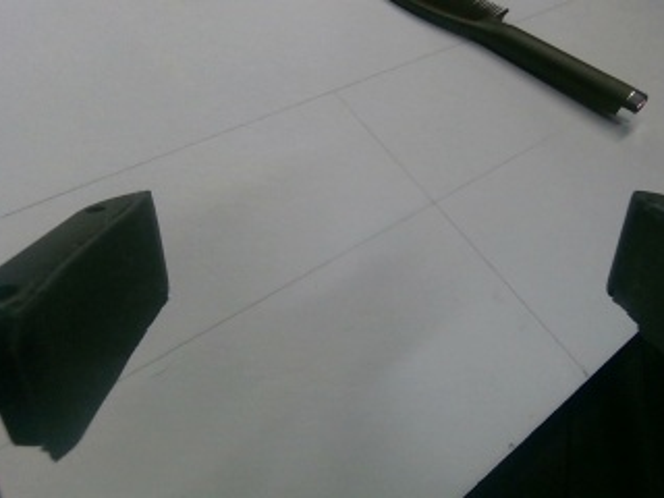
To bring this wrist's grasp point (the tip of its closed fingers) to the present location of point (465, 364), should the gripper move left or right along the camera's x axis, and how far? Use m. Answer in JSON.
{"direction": "right", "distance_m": 0.046}

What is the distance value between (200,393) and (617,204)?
23.6 cm

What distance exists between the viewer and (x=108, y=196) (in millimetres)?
216

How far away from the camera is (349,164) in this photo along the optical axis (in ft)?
0.784

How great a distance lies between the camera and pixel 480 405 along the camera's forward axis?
0.596 feet

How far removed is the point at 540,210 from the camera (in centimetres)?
23.6

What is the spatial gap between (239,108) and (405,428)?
18.4 cm

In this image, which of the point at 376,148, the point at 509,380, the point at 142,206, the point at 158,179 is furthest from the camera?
the point at 376,148

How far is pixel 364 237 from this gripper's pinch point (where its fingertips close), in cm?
11.0

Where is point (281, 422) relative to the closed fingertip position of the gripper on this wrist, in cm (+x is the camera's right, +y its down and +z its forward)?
(-3.0, 7.0, 6.5)

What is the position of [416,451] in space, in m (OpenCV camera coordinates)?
(0.032, 0.078, 0.171)

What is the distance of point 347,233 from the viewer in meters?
0.218

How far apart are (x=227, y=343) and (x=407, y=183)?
0.121m

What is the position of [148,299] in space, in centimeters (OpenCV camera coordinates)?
(-3.4, 0.9, 8.5)

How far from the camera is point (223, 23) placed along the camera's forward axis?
285mm

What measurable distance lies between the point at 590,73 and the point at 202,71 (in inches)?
9.26

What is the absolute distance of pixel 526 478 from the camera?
6.67 inches

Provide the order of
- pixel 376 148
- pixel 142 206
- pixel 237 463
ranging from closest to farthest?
pixel 142 206, pixel 237 463, pixel 376 148

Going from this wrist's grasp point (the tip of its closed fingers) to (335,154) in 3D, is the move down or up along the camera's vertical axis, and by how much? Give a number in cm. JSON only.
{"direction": "up", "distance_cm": 4.6}

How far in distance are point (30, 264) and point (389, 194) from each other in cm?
18.4

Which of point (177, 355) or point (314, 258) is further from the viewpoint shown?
point (314, 258)

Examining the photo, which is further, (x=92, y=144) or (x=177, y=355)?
(x=92, y=144)

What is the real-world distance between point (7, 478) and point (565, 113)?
12.88 inches

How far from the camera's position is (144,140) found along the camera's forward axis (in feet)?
0.767

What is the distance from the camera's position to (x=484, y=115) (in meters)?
0.269

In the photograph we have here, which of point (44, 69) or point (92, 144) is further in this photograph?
point (44, 69)

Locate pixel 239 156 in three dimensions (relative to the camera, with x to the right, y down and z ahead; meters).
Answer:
(-0.047, -0.047, 0.234)
